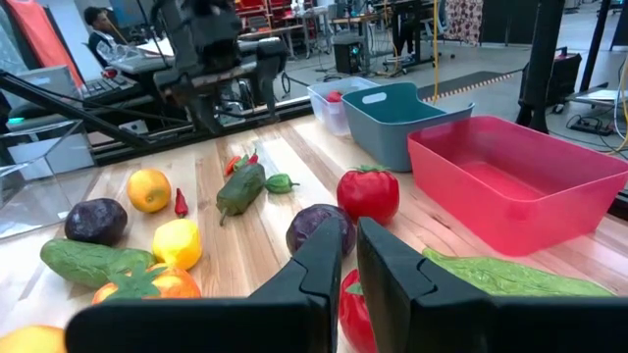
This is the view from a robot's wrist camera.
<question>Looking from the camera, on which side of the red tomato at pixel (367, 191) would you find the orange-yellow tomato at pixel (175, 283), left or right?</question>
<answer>Left</answer>
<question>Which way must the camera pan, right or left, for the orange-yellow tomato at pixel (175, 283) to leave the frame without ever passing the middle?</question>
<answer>Right</answer>
